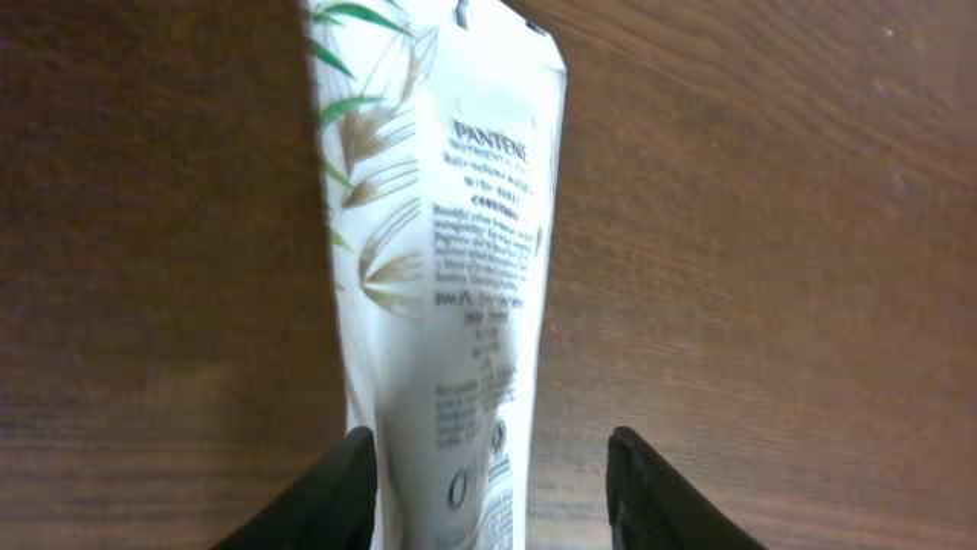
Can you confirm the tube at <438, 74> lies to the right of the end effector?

No.

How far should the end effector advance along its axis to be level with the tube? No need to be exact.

5 cm.

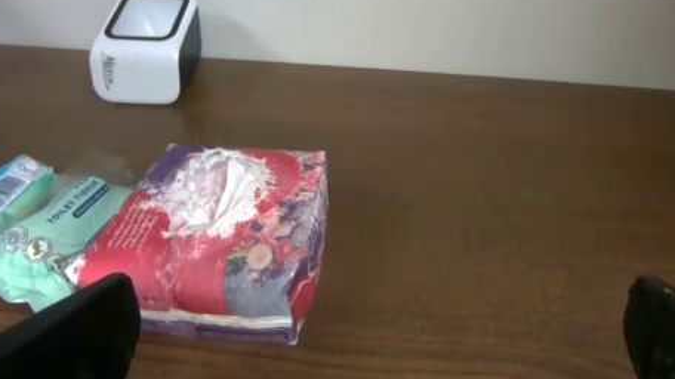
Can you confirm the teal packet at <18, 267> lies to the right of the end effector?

No.

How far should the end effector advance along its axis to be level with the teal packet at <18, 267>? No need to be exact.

13 cm.

